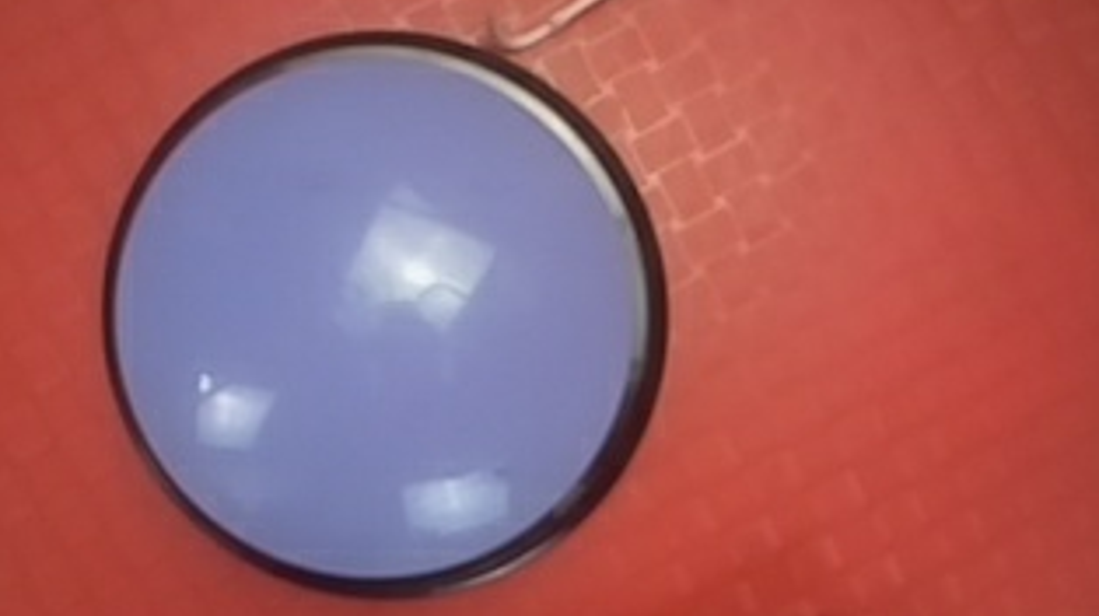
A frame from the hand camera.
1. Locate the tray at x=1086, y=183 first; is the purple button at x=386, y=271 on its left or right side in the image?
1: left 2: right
1
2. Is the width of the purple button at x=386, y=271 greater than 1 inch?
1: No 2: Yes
2
